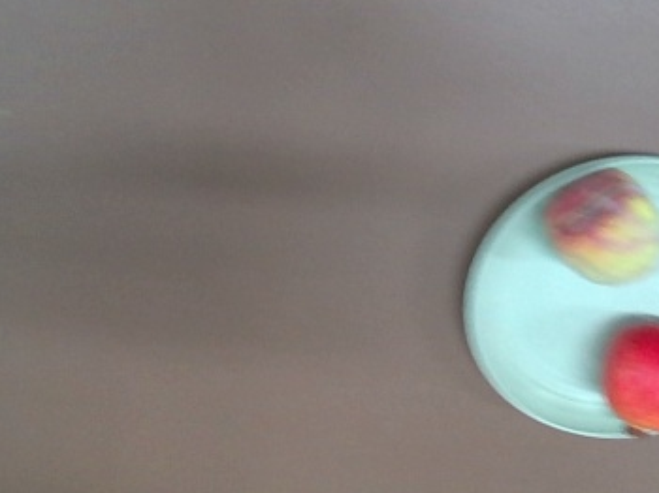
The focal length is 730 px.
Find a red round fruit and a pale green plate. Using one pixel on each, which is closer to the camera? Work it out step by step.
Red round fruit: pixel (656, 371), depth ≈ 49.7 cm
Pale green plate: pixel (539, 322), depth ≈ 56.0 cm
Comparison: 49.7 < 56.0
Answer: red round fruit
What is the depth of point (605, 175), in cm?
47.9
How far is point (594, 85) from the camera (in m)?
0.494
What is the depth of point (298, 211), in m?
0.549
